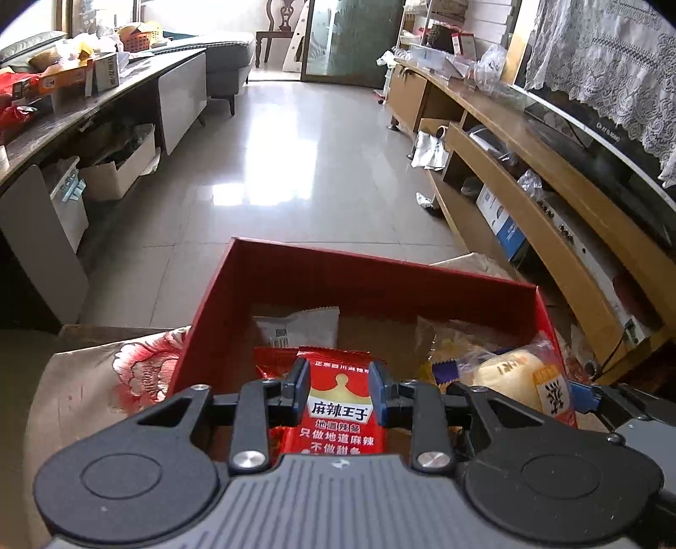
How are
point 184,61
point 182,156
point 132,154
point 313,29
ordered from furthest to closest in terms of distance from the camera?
point 313,29 > point 182,156 > point 184,61 > point 132,154

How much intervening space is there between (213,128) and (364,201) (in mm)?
850

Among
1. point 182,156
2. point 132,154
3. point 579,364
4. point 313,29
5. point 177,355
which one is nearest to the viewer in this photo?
point 177,355

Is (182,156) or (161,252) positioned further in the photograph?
(182,156)

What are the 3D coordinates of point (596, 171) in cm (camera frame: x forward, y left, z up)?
(46.3, -54.3, 26.0)

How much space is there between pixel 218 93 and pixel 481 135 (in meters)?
1.205

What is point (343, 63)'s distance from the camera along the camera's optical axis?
2.003m

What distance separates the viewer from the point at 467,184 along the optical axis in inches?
31.09

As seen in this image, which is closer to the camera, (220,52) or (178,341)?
(178,341)

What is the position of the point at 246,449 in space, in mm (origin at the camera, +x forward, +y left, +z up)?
(64, 22, -36)

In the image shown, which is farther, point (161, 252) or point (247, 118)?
point (247, 118)

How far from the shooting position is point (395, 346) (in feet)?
0.889

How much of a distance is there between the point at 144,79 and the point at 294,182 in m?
0.573

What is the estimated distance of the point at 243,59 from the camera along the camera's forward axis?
1115 millimetres

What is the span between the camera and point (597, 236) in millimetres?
395

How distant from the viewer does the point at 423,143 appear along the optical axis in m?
0.906

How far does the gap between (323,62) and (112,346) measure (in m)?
2.548

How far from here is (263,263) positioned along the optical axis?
251 mm

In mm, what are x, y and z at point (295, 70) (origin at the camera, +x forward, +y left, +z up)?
(2178, 383, 1904)

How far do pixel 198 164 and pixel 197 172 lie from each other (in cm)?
6.0

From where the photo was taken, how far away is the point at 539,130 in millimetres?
562

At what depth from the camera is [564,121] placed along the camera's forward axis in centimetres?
65.2

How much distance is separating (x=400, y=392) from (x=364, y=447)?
0.065 m
